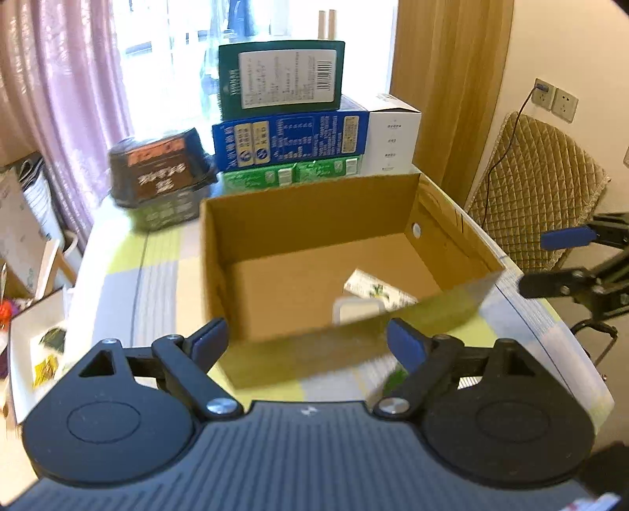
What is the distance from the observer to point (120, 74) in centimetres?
93.4

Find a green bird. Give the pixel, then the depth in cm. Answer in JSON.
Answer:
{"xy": [379, 291], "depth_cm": 39.6}

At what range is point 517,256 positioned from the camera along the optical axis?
32.46 inches

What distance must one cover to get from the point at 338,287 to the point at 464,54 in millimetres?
800

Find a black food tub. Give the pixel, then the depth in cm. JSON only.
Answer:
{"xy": [161, 169], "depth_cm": 42.6}

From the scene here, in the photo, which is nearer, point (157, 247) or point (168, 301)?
point (168, 301)

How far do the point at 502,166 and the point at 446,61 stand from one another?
1.325 feet

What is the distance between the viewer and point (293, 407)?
6.0 centimetres

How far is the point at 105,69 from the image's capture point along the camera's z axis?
2.936 ft

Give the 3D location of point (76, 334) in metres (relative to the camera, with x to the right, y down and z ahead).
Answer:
(-0.364, 0.130, 0.336)

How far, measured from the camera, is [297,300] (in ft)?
1.356

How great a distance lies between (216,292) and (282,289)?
12.6 centimetres

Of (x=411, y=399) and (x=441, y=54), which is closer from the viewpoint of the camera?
(x=411, y=399)

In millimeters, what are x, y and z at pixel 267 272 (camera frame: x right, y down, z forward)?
(-65, 33, 444)

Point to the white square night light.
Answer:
(356, 309)

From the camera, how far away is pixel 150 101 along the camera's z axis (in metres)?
1.242

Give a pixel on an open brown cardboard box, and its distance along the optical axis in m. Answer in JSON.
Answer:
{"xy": [299, 220], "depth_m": 0.430}

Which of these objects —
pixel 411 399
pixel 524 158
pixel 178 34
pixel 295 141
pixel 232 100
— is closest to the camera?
pixel 411 399

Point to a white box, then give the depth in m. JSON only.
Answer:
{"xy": [395, 134], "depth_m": 0.546}

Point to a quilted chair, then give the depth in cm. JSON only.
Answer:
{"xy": [539, 185], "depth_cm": 69.5}

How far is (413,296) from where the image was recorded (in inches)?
16.60

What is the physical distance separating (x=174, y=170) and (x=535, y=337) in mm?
658

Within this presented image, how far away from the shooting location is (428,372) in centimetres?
7.3
